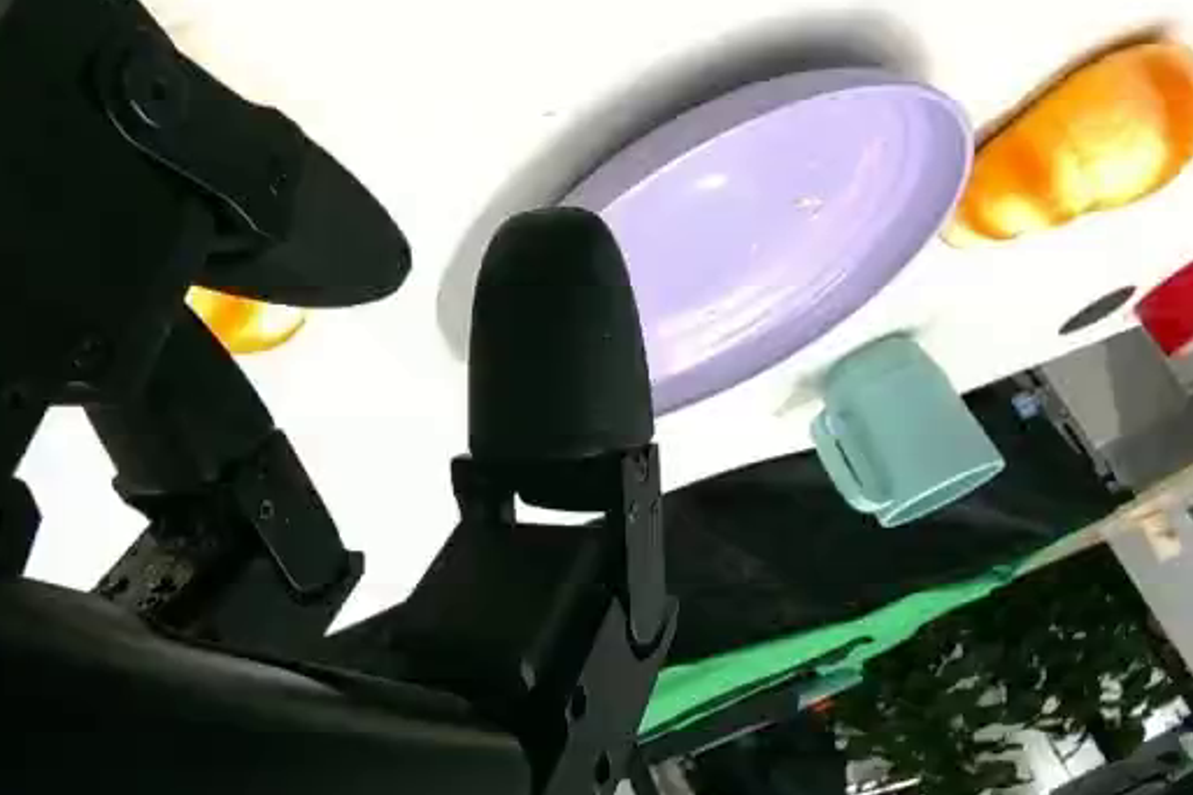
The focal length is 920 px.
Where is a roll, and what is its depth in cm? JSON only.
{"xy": [1080, 138], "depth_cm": 33.8}
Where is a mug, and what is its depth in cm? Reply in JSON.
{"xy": [896, 426], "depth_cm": 51.6}
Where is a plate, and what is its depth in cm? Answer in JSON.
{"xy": [780, 210], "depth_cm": 34.4}
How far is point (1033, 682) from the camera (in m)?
3.272
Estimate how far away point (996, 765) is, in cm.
334.2
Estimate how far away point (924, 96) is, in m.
0.274
